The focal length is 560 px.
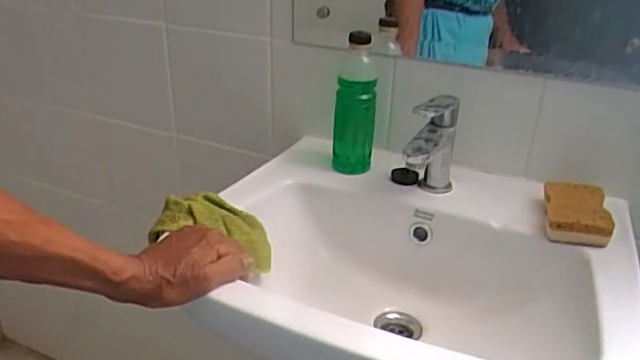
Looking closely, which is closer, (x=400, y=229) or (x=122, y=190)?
(x=400, y=229)

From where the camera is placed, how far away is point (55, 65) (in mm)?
1192

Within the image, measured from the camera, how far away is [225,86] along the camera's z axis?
106.9cm

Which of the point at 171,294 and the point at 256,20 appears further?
the point at 256,20

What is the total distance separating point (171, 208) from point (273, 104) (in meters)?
0.491

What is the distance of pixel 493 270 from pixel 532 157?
17.8 cm

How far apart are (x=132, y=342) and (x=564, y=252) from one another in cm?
122.3

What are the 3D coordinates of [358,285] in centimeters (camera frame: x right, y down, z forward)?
(5.2, 14.5, 76.7)

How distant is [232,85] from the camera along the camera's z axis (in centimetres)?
106.1

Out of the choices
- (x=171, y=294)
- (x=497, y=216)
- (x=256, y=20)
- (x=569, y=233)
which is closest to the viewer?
(x=171, y=294)

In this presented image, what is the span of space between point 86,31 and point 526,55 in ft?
2.712

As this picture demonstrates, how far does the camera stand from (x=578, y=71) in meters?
0.691

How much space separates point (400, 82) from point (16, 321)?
4.339 ft

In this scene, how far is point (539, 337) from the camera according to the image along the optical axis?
654 millimetres

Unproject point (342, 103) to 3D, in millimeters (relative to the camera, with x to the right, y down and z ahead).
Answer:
(31, -106, 778)

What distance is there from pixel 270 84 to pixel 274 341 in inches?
23.53

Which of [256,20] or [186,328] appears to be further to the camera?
[186,328]

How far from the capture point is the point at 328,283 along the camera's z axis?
770 millimetres

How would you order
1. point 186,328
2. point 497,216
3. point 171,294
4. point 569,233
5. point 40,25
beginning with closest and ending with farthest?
1. point 171,294
2. point 569,233
3. point 497,216
4. point 40,25
5. point 186,328

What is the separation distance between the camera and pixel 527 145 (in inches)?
30.21

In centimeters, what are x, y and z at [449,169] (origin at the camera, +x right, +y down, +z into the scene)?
(18.1, -1.5, 78.0)

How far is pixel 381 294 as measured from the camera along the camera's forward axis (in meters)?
0.761

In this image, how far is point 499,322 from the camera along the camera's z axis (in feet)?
2.262
